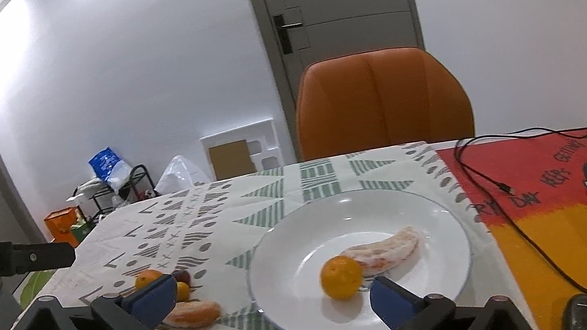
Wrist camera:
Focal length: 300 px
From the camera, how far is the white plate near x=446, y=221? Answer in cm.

approx. 26.3 cm

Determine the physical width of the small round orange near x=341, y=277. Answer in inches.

approx. 1.5 in

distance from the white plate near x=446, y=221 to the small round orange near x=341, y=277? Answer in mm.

approx. 122 mm

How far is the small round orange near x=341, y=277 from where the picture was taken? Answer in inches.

approx. 9.8 in

